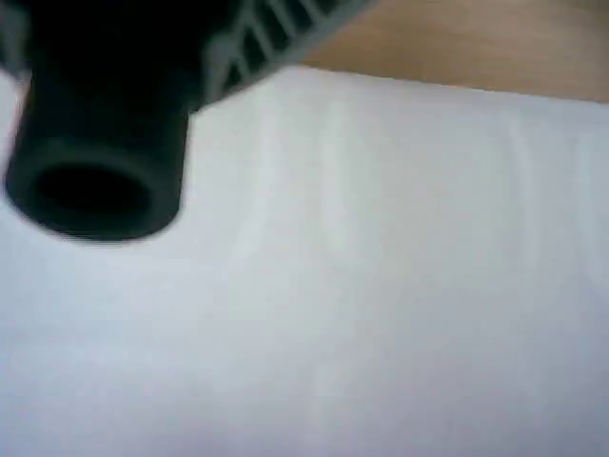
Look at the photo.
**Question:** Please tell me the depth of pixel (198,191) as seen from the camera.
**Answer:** It's about 21.6 centimeters away.

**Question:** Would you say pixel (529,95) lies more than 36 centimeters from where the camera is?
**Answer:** no

